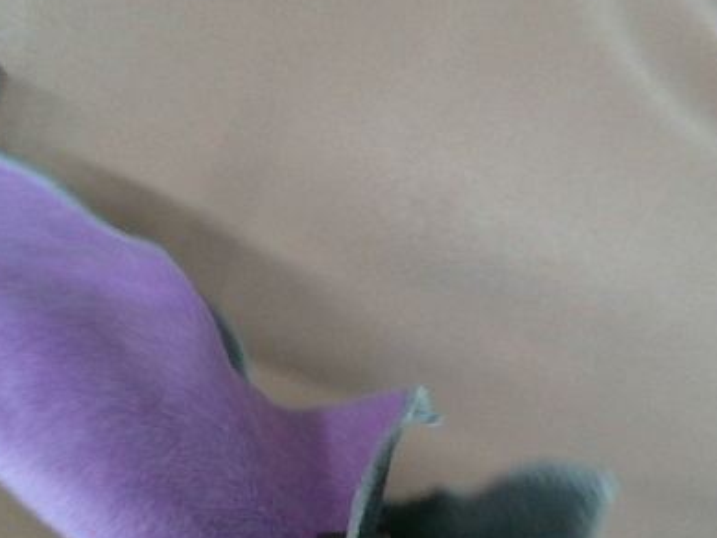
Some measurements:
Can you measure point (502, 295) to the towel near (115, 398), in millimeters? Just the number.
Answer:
348
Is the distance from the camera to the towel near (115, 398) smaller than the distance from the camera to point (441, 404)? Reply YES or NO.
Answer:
YES
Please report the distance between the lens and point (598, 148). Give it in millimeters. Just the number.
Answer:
486
